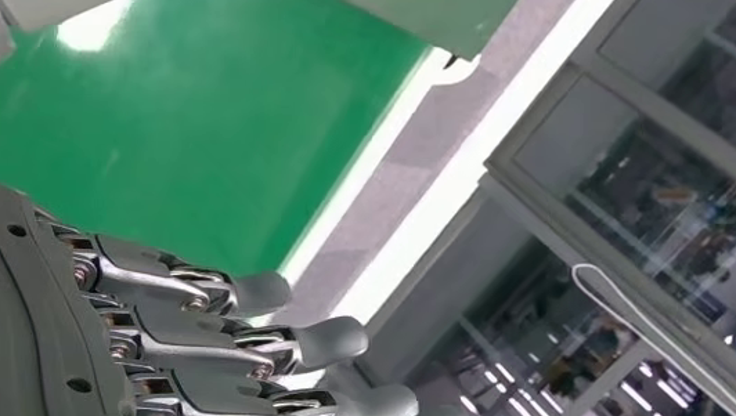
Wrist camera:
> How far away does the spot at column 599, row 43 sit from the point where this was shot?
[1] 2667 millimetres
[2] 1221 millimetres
[1] 2667 millimetres
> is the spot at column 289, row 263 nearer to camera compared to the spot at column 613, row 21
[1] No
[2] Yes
[2] Yes
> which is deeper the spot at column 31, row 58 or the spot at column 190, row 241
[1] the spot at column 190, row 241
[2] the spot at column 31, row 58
[1] the spot at column 190, row 241
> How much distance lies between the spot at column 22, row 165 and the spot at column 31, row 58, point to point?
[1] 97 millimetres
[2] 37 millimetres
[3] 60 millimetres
[1] 97 millimetres
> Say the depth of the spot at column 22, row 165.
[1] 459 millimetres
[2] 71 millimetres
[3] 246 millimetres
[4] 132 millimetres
[1] 459 millimetres
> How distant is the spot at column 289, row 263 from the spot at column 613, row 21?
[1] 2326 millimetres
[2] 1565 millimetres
[1] 2326 millimetres
